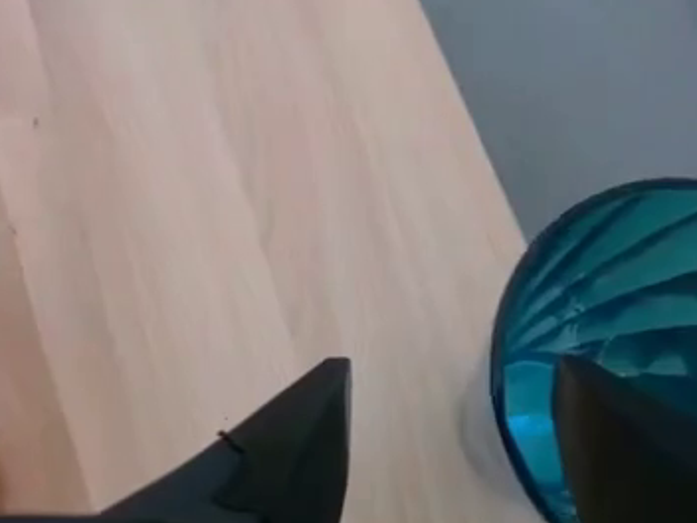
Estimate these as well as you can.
Depth-wise, which is further back, pixel (472, 494) or pixel (519, 147)? pixel (519, 147)
At what distance from the camera does pixel (10, 248) appear? Write numbers in words. four hundred sixty-seven millimetres
Which is closest to the camera between pixel (464, 508) and pixel (686, 123)? pixel (464, 508)
farther from camera: pixel (618, 113) or pixel (282, 488)? pixel (618, 113)
If you measured straight from pixel (686, 123) to pixel (519, 147) with a ruler, what would you get? Write numbers in words. three hundred sixty-five millimetres
If you stretched a string from pixel (10, 248) straight to pixel (472, 494), how long would it be? Write numbers in words. three hundred sixty-nine millimetres
